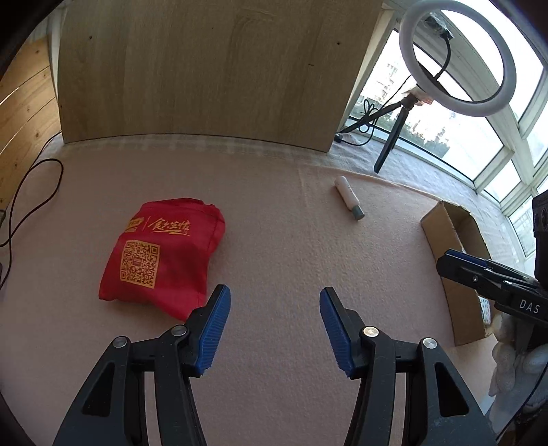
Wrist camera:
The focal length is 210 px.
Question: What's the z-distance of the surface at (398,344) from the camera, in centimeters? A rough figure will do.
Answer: 7 centimeters

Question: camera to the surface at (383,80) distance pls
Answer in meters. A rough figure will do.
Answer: 0.36 meters

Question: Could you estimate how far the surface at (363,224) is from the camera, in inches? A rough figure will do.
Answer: 12 inches

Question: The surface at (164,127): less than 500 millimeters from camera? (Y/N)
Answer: Y

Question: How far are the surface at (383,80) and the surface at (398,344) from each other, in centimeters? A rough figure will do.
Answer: 55 centimeters

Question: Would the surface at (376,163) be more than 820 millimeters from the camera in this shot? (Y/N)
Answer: N

